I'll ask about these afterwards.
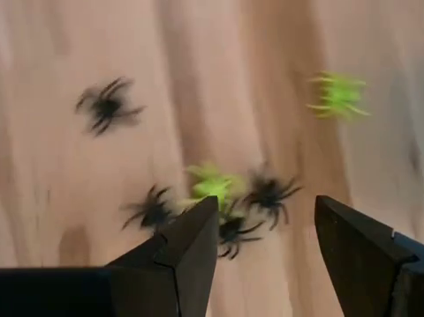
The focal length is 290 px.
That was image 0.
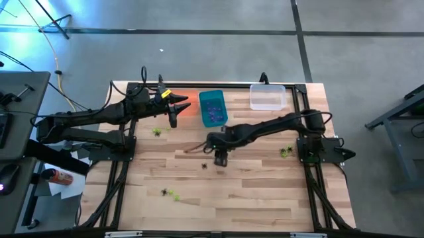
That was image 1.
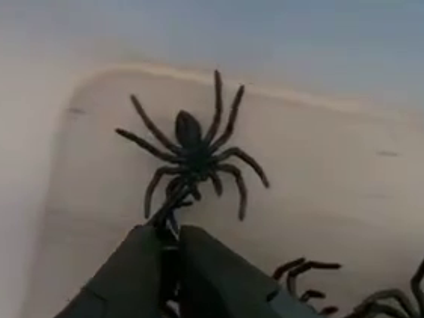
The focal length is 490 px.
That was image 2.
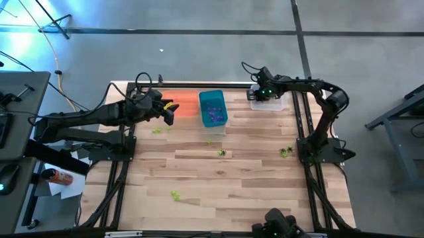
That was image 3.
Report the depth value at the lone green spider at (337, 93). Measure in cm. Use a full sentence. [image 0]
Relative to the camera, the lone green spider at (337, 93) sits at a depth of 15.3 centimetres.
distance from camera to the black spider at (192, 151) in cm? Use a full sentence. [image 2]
Seen from the camera, the black spider at (192, 151) lies at a depth of 11.2 centimetres.
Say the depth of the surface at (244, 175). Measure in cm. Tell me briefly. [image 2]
The surface at (244, 175) sits 11.3 centimetres from the camera.
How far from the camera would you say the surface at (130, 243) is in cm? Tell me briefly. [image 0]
The surface at (130, 243) sits 15.9 centimetres from the camera.
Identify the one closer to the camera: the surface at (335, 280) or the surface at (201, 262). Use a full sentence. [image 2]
Between the surface at (335, 280) and the surface at (201, 262), the one closer to the camera is the surface at (201, 262).
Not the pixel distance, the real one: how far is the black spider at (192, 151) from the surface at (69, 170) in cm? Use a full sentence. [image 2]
The distance separating the black spider at (192, 151) and the surface at (69, 170) is roughly 3.0 centimetres.
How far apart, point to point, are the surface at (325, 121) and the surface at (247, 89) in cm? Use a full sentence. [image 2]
The straight-line distance between the surface at (325, 121) and the surface at (247, 89) is 1.8 centimetres.
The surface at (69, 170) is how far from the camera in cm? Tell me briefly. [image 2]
The depth of the surface at (69, 170) is 11.4 centimetres.
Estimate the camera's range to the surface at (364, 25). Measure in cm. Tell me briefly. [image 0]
The depth at the surface at (364, 25) is 15.2 centimetres.
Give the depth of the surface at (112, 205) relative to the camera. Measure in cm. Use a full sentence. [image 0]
From the lens, the surface at (112, 205) is about 16.1 centimetres away.
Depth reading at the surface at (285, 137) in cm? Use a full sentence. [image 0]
The surface at (285, 137) has a depth from the camera of 15.4 centimetres.
